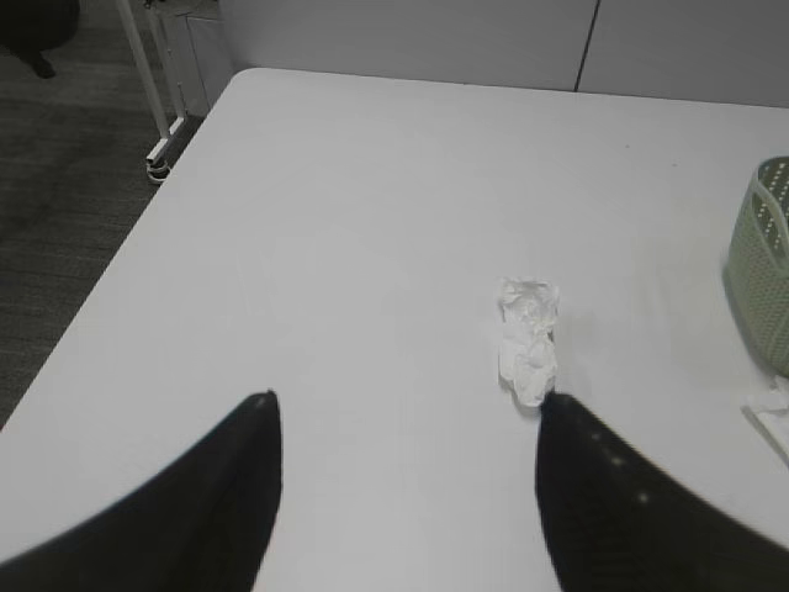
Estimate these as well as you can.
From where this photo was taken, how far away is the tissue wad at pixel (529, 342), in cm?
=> 42.5 cm.
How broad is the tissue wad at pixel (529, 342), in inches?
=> 1.5 in.
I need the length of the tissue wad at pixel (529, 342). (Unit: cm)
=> 9.5 cm.
